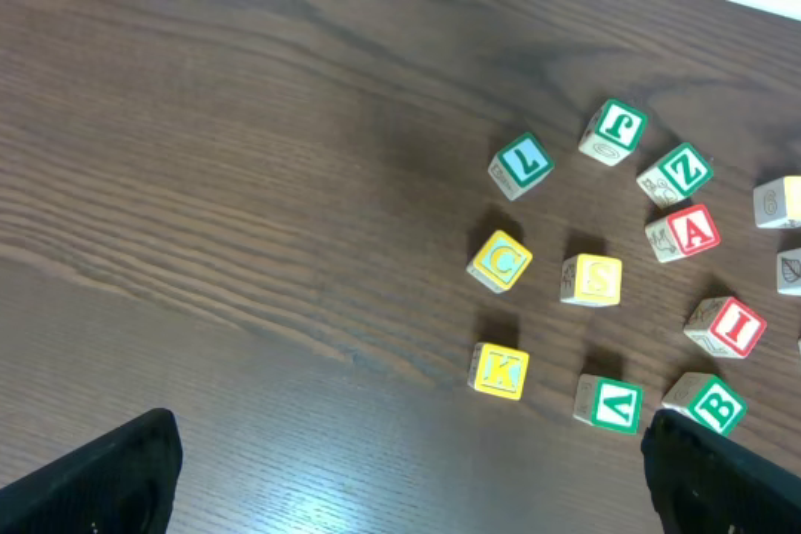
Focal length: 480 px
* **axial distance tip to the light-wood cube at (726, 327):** 19.3 centimetres
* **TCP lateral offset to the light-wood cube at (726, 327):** right 20.8 centimetres
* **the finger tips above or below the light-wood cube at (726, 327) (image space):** below
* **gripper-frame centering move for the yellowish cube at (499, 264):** right 5.9 centimetres, down 6.4 centimetres
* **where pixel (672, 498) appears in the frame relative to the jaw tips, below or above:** below
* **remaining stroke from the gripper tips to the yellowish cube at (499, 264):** 21.2 centimetres
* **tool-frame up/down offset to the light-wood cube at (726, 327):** down 10.0 centimetres
